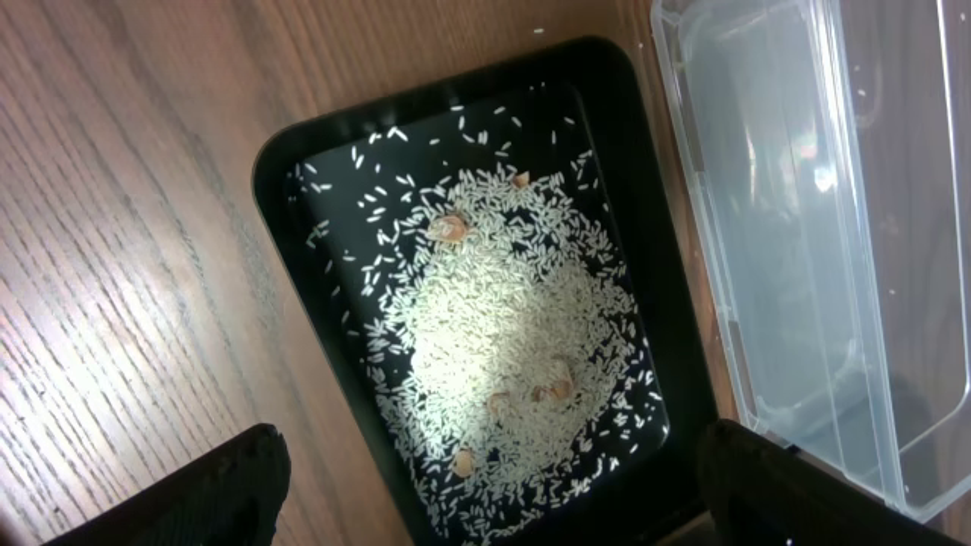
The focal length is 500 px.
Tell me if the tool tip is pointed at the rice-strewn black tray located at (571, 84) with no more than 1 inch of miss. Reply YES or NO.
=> NO
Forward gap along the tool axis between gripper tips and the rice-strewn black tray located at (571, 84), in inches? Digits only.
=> 8.8
